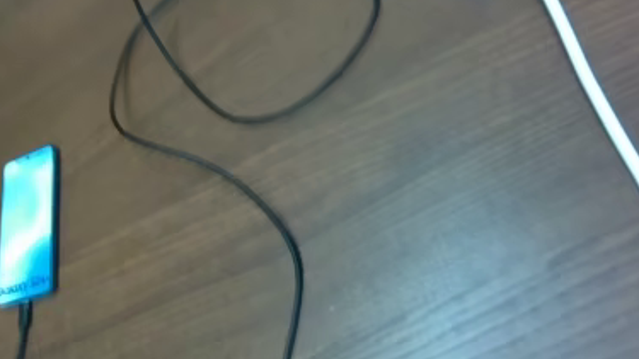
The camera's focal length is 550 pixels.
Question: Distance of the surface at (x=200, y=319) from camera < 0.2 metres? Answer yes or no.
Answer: No

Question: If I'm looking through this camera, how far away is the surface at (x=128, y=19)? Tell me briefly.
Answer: 0.571 metres from the camera.

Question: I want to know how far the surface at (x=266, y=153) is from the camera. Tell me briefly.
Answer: Roughly 0.453 metres from the viewpoint.

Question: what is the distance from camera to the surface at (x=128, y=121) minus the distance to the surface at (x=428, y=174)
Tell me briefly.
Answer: Roughly 0.117 metres farther from the camera.

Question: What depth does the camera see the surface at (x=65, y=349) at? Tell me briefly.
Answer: Around 0.452 metres.

